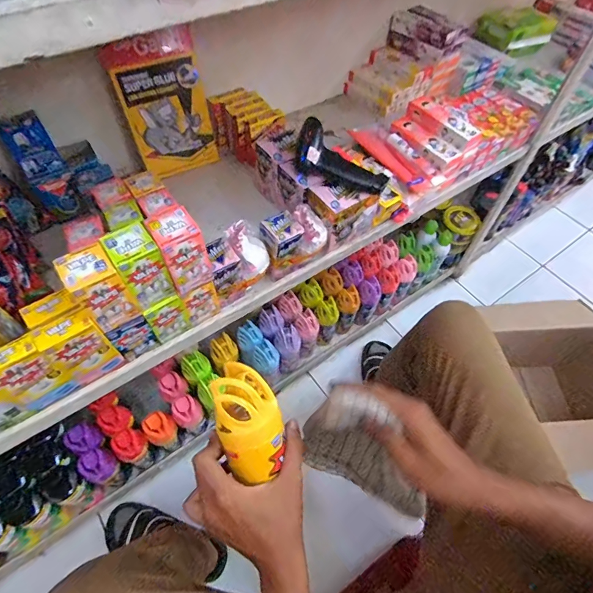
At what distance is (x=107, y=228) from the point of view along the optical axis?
0.56m

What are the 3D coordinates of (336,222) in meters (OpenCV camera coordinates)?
(0.065, -0.121, 0.608)

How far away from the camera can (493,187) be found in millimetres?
1201

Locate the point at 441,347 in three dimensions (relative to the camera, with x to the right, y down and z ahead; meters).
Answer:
(0.225, 0.079, 0.579)

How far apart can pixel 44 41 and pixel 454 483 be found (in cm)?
46.4

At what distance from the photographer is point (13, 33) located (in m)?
0.22

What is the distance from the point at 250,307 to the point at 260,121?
36.4 centimetres

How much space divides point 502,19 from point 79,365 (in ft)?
4.29

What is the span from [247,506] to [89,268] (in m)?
0.29

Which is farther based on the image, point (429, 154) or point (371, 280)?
point (371, 280)

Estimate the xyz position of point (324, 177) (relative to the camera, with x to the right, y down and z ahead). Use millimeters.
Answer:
(46, -190, 599)

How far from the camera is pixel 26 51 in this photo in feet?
0.76

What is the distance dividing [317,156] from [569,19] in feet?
3.61

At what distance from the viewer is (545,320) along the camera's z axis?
97.3cm

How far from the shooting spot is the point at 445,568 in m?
0.42

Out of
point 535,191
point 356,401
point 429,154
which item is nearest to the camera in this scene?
point 356,401

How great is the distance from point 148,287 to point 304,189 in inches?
11.56

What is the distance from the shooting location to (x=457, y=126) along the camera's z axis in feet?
2.22

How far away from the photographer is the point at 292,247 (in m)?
0.57

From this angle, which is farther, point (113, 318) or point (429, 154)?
point (429, 154)

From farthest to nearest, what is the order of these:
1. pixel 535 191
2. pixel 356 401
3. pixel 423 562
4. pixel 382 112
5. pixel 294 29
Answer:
pixel 294 29 > pixel 535 191 > pixel 382 112 > pixel 423 562 > pixel 356 401

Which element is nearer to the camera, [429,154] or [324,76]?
[429,154]

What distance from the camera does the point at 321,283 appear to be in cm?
98.5
